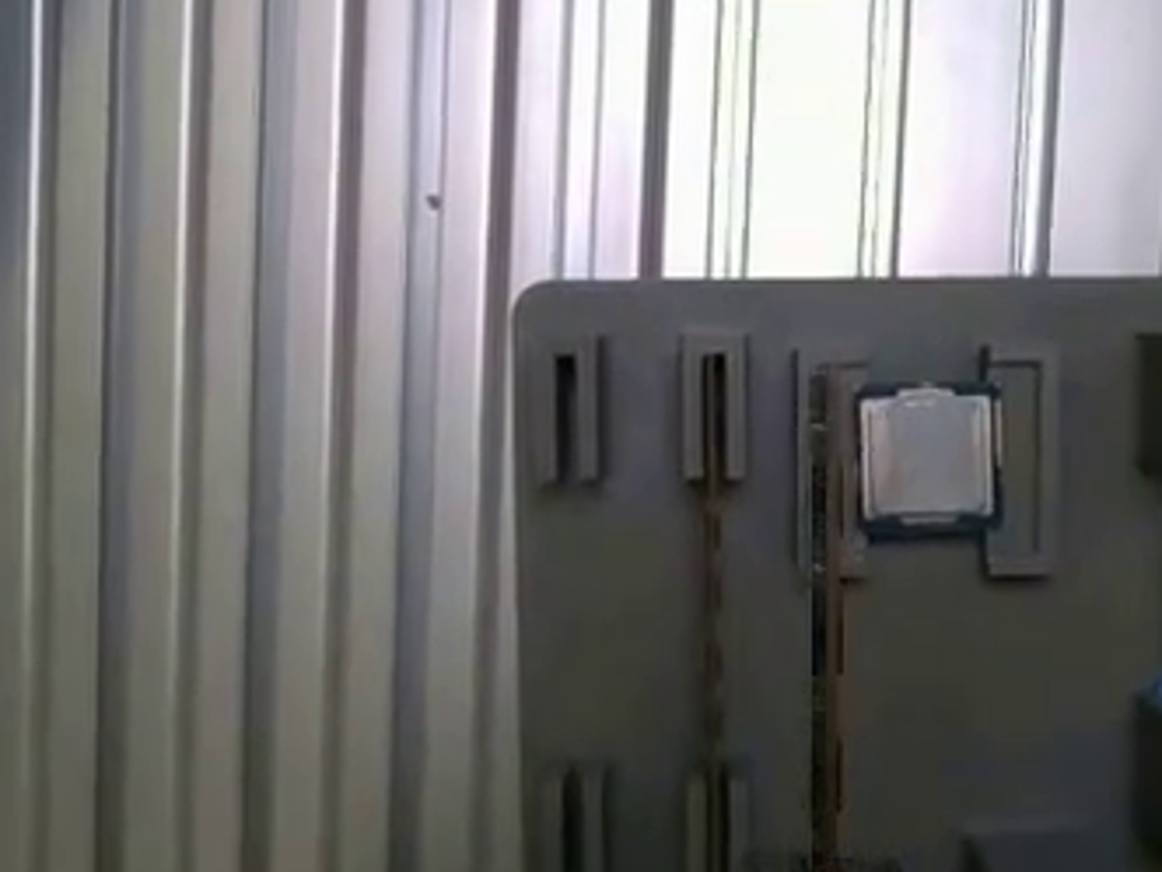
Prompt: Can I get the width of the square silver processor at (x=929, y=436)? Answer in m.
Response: The square silver processor at (x=929, y=436): about 0.034 m.

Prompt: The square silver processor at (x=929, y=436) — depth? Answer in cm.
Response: Around 34.1 cm.

